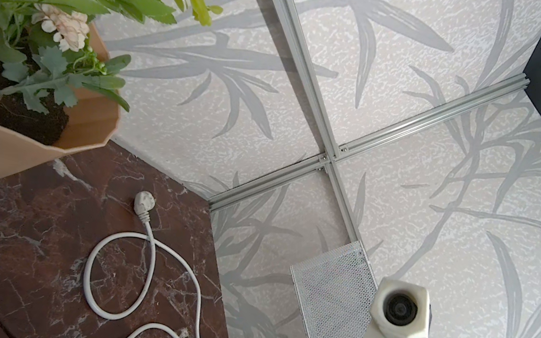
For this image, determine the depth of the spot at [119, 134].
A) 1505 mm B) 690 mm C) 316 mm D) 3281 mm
B
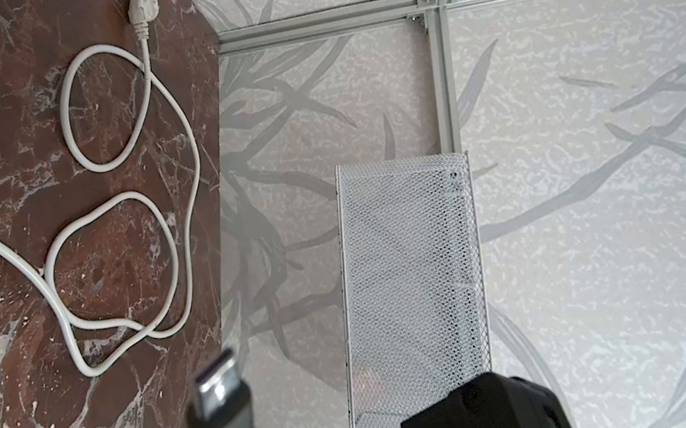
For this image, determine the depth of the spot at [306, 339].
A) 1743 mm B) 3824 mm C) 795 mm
C
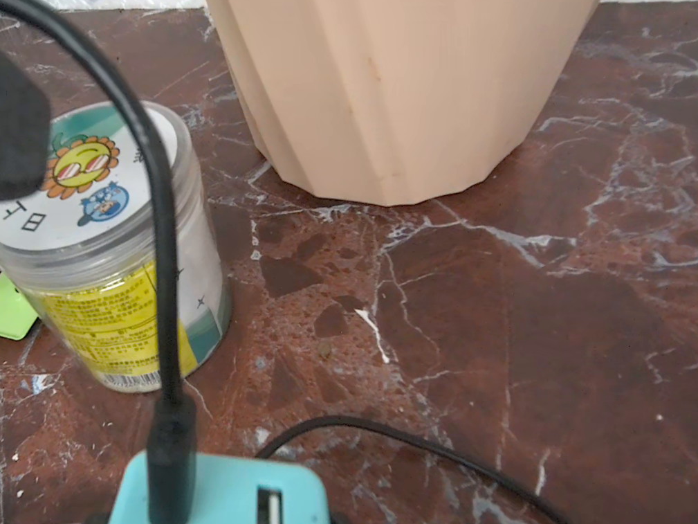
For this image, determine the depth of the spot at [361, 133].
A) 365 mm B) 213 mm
B
